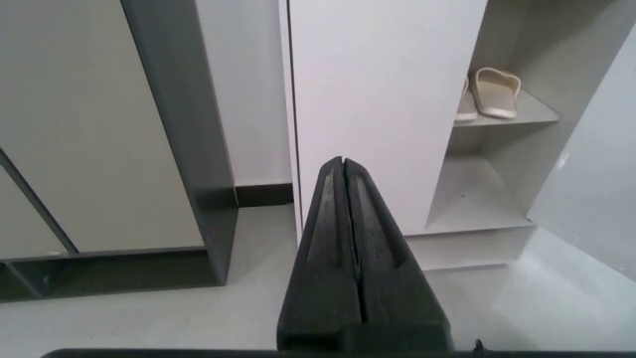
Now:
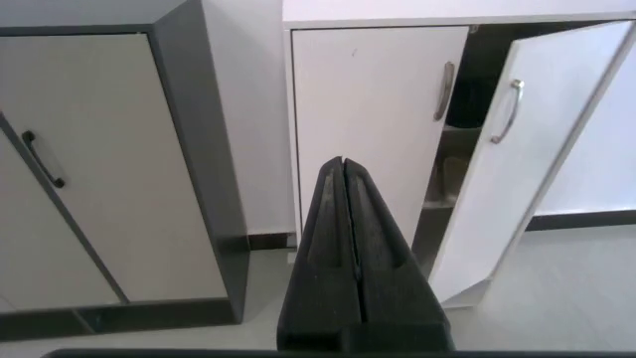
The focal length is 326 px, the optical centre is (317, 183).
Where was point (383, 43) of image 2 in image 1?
out of view
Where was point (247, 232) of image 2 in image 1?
[235, 183]
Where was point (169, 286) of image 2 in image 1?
[130, 230]
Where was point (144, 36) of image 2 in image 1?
out of view
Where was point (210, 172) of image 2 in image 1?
[176, 67]
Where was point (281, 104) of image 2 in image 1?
[272, 1]
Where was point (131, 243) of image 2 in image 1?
[72, 161]
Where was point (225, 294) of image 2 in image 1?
[202, 243]
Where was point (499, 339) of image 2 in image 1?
[542, 301]
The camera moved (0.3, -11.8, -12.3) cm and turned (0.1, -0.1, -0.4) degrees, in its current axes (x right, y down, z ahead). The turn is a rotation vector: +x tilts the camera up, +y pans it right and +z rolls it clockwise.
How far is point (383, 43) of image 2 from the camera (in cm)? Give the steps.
In image 1: out of view, so can't triangulate
Depth ≈ 33.4 cm
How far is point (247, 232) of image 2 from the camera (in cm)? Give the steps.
In image 1: (235, 183)
Lens distortion: small
Corrected for the turn = (235, 183) rotated by (-0.1, 0.1, 0.4) degrees = (236, 183)
Parallax in y = 183 − 232 = -49 px
Pixels from centre = 183 − 183 = 0 px
Depth = (focal length × move down − pixels from centre × move ahead) / parallax = (326 × (-11.8) − 0 × (-12.3)) / (-49) = (-3846.8 − 0) / (-49) = -3846.8 / (-49) = 78.5 cm
